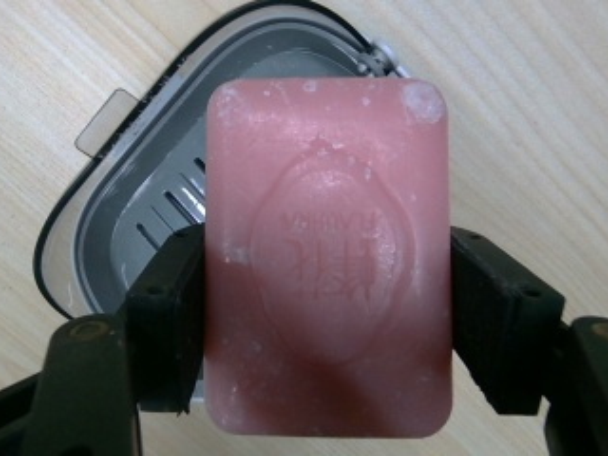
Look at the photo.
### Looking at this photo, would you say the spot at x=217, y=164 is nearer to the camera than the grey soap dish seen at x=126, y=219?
Yep

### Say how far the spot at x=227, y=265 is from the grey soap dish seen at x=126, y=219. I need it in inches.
Approx. 3.3 in

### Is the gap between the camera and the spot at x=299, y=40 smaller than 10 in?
Yep

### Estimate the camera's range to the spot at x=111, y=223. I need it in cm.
Approx. 14.8 cm

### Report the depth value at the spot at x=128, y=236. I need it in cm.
Approx. 15.0 cm

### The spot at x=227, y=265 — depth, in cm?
Approx. 8.4 cm

